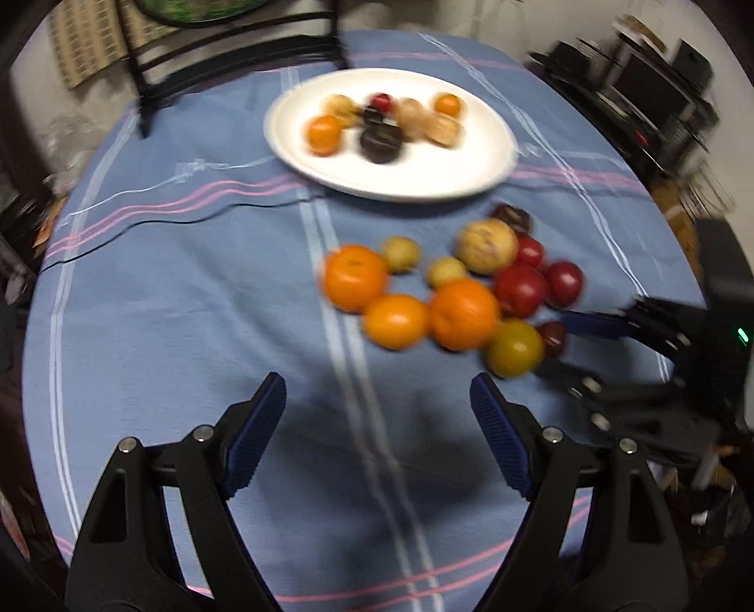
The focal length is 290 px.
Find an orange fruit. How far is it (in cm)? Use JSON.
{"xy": [464, 311], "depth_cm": 16.2}
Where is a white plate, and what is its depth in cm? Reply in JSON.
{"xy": [428, 173], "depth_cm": 25.0}
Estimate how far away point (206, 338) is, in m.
0.176
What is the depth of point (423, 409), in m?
0.169
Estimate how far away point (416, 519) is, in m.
0.136
